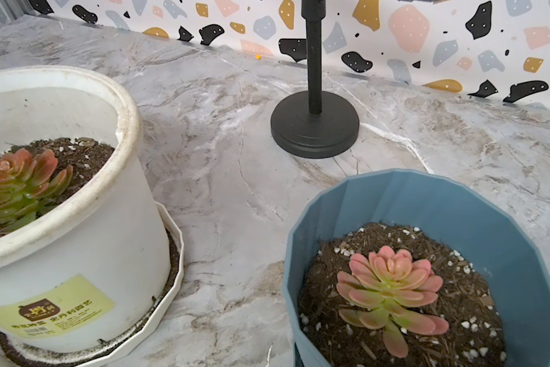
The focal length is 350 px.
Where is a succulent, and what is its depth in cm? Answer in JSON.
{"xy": [389, 293], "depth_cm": 19.9}
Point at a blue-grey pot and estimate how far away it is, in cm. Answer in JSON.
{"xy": [521, 293], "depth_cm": 19.3}
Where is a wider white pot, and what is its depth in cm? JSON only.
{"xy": [40, 273], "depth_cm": 19.2}
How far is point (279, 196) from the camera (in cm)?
37.3
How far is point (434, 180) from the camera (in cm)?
21.9
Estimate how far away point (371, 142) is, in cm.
42.9
